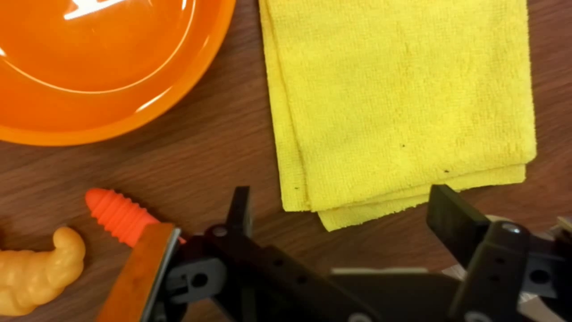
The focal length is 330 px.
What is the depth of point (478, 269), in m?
0.088
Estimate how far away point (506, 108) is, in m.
0.202
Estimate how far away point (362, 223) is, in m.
0.215
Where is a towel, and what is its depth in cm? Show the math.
Location: (402, 106)
Edges: (272, 116), (532, 99)
Size in the image = sqrt((532 - 272)^2 + (116 - 99)^2) = 261 px
Actual size: about 16.0 cm
Distance = focal length * actual size / size in the image = 330 * 16.0 / 261 = 20.2 cm
